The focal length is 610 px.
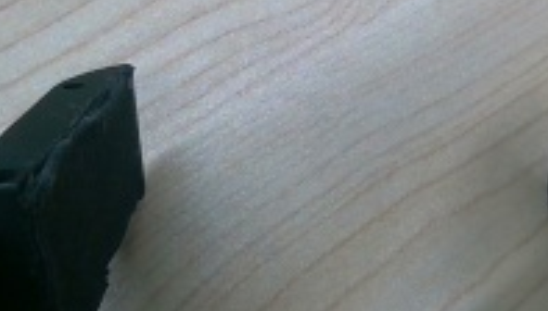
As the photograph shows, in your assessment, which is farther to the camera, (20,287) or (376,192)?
(376,192)

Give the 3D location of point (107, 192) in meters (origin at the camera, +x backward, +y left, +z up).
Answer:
(-0.083, 0.022, -0.005)

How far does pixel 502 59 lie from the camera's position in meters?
0.113

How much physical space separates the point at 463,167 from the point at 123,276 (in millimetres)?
61

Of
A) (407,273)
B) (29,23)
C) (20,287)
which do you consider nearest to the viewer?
(20,287)

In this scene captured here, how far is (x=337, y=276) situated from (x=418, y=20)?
53mm

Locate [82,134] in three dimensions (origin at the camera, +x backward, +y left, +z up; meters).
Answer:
(-0.076, 0.023, 0.003)

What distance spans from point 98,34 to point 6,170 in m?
0.057

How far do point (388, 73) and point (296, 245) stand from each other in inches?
1.46

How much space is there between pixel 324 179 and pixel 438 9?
1.68 inches

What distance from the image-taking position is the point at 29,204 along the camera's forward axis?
0.065 m

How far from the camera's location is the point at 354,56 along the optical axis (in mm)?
115

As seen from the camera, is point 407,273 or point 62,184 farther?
point 407,273

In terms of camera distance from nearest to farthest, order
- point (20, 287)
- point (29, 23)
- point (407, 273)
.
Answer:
point (20, 287)
point (407, 273)
point (29, 23)

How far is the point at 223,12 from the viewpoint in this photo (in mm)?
120

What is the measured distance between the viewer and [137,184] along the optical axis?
0.099 m

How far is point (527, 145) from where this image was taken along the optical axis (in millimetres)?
107

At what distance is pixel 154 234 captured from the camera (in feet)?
0.342

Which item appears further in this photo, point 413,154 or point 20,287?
point 413,154

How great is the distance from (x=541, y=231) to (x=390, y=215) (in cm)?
2.6

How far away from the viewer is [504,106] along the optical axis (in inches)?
4.32

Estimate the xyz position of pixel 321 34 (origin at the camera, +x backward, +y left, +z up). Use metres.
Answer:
(-0.117, -0.009, 0.024)

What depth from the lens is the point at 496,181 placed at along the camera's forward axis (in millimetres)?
105
